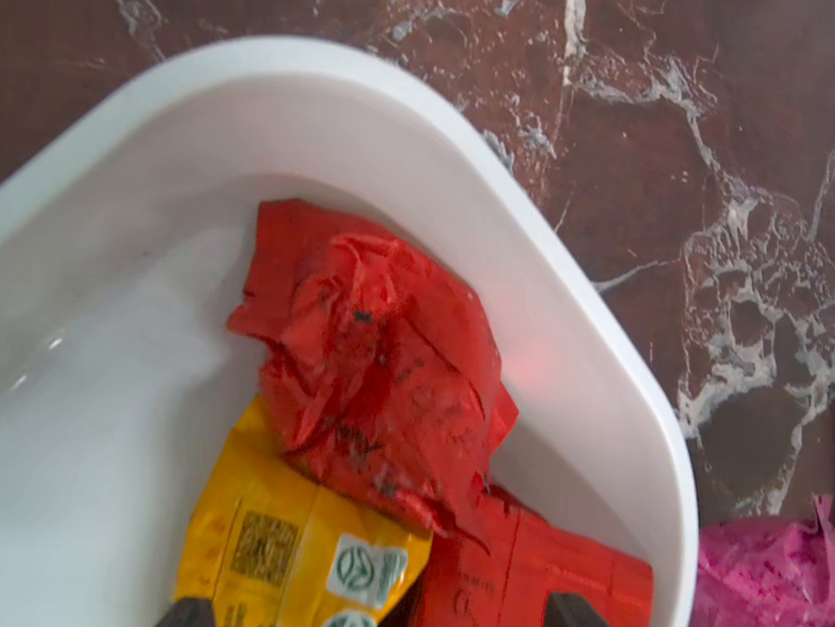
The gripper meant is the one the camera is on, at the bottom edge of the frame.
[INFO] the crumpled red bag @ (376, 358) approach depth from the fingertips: 0.054 m.
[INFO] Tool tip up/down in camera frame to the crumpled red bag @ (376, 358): Up.
